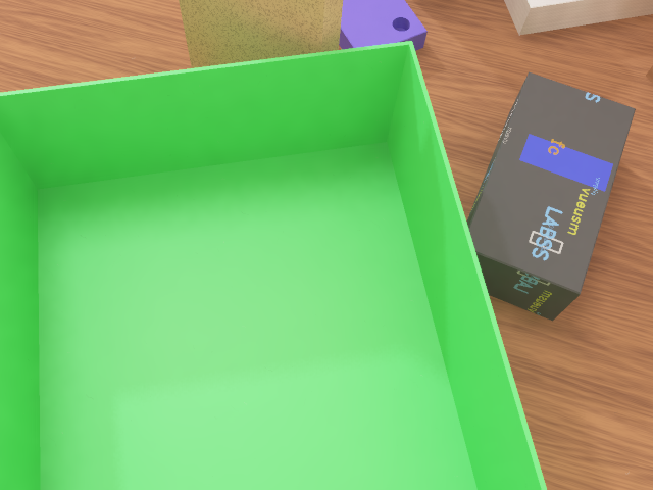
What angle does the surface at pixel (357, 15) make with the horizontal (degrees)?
around 0 degrees

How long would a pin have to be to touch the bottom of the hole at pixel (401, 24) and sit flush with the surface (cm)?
around 1.0 centimetres

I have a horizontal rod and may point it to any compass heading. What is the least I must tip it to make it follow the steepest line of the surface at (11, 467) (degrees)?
around 90 degrees

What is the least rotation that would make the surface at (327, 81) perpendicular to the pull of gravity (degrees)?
around 90 degrees

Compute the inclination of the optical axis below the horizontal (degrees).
around 65 degrees

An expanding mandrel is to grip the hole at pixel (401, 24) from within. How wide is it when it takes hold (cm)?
around 1.2 centimetres

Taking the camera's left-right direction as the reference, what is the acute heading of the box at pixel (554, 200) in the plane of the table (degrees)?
around 67 degrees

